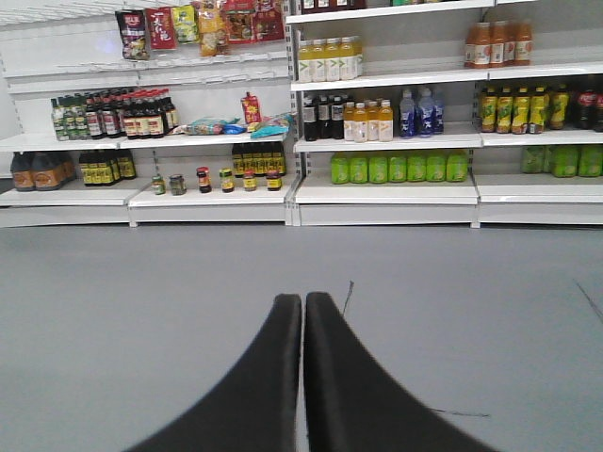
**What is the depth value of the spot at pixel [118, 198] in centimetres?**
255 cm

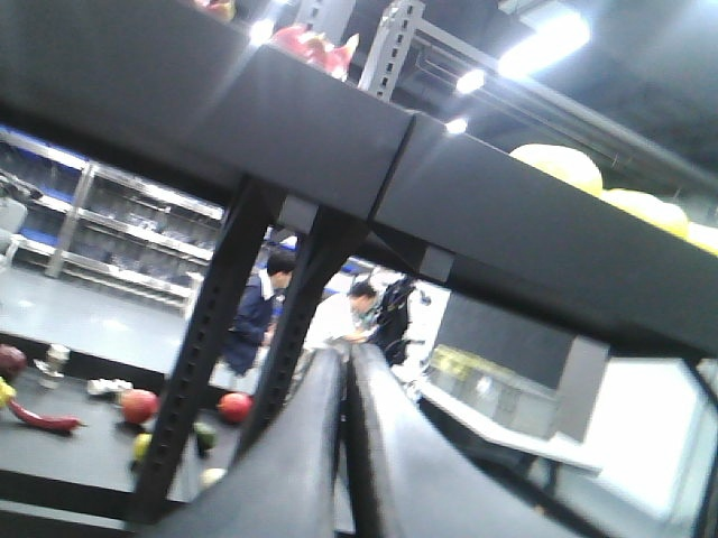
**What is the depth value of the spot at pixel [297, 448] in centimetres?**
8 cm

